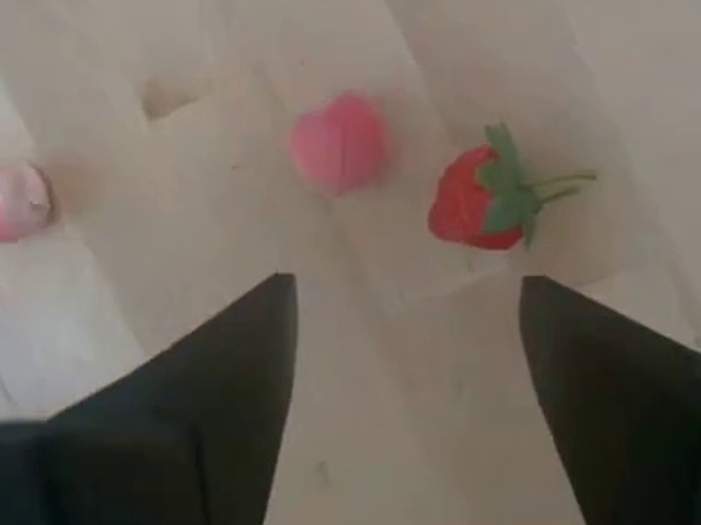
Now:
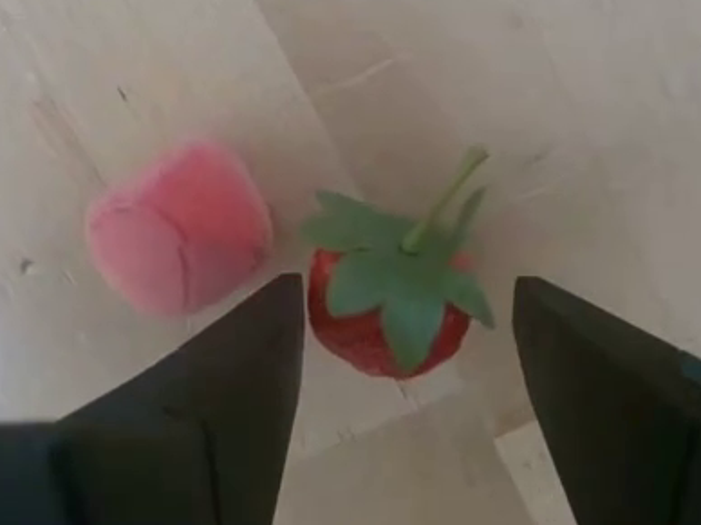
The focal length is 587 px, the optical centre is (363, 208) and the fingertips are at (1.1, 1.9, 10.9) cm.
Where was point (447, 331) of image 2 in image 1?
[509, 234]
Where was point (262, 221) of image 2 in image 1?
[388, 138]
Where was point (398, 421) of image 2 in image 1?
[463, 289]
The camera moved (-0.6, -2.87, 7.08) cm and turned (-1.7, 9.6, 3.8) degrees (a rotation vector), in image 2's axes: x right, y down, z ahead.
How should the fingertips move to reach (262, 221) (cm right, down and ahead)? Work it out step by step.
Same point in image 1: (388, 138)
Lens distortion: small
Without the rotation = (388, 138) rotated by (1.7, -9.6, -3.8) degrees = (284, 121)
Parallax in y = 121 - 221 = -100 px
Pixels from centre = 121 - 208 = -87 px
Depth = (focal length * move down - pixels from centre * move ahead) / parallax = (587 * (-2.87) - (-87) * 7.08) / (-100) = (-1684.69 - (-615.96)) / (-100) = -1068.73 / (-100) = 10.7 cm
Right of the camera = (x - centre x) * depth / focal length = (262 - 363) * 10.7 / 587 = -1.8 cm
Down from the camera = (y - centre y) * depth / focal length = (221 - 208) * 10.7 / 587 = 0.2 cm
From the fingertips = (right, down, depth) - fingertips = (-1.8, 0.2, 10.7) - (1.1, 1.9, 10.9) = (-2.9, -1.7, -0.2) cm
Between the fingers? maybe
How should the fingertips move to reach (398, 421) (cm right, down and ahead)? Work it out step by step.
Same point in image 1: (463, 289)
Lens distortion: small
Without the rotation = (463, 289) rotated by (1.7, -9.6, -3.8) degrees = (368, 267)
Parallax in y = 267 - 421 = -154 px
Pixels from centre = 267 - 208 = 59 px
Depth = (focal length * move down - pixels from centre * move ahead) / parallax = (587 * (-2.87) - 59 * 7.08) / (-154) = (-1684.69 - 417.72) / (-154) = -2102.41 / (-154) = 13.7 cm
Right of the camera = (x - centre x) * depth / focal length = (398 - 363) * 13.7 / 587 = 0.8 cm
Down from the camera = (y - centre y) * depth / focal length = (421 - 208) * 13.7 / 587 = 5.0 cm
From the fingertips = (right, down, depth) - fingertips = (0.8, 5.0, 13.7) - (1.1, 1.9, 10.9) = (-0.3, 3.1, 2.8) cm
Between the fingers? no
